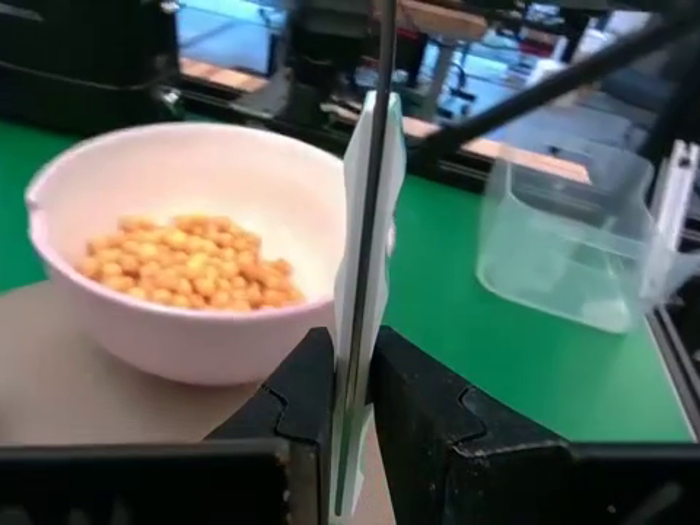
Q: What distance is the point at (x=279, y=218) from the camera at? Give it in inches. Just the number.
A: 12.8
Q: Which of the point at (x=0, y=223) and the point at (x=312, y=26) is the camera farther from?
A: point at (x=312, y=26)
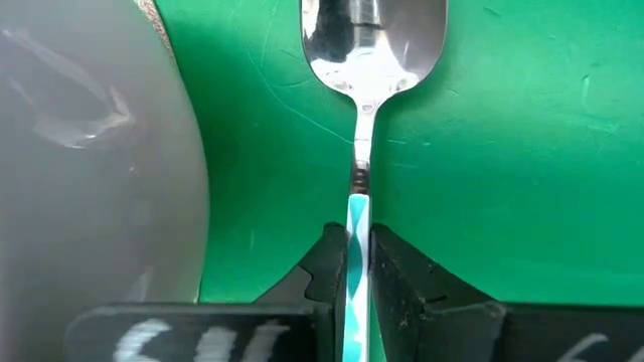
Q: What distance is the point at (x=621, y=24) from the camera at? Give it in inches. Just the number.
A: 3.7
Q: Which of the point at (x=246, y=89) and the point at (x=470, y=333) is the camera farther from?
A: point at (x=246, y=89)
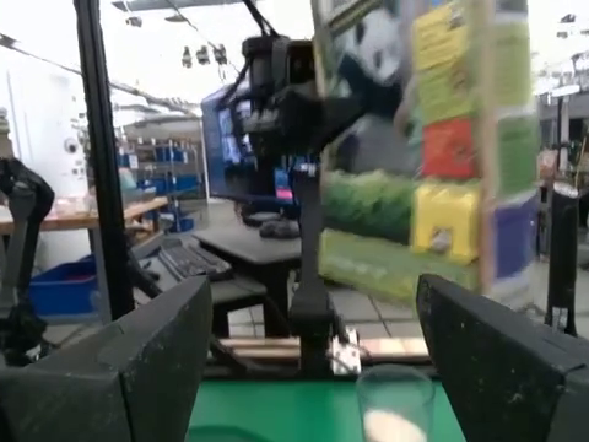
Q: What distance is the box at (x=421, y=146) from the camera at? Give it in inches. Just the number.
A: 10.4
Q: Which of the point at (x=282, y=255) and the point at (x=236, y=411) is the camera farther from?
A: point at (x=282, y=255)
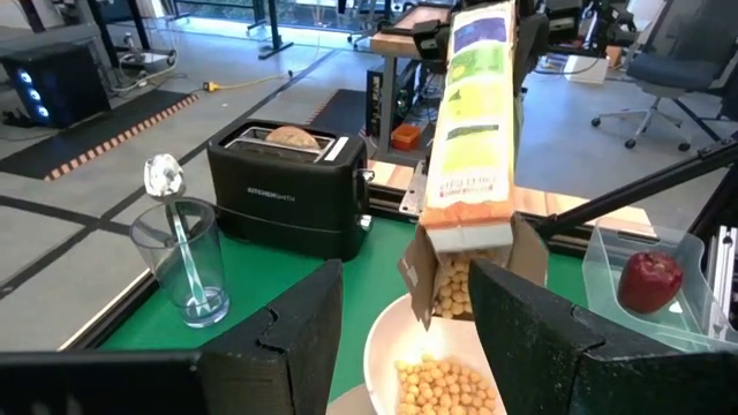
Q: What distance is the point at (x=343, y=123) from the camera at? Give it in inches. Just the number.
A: 118.6
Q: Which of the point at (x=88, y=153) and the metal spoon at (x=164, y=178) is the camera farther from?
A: point at (x=88, y=153)
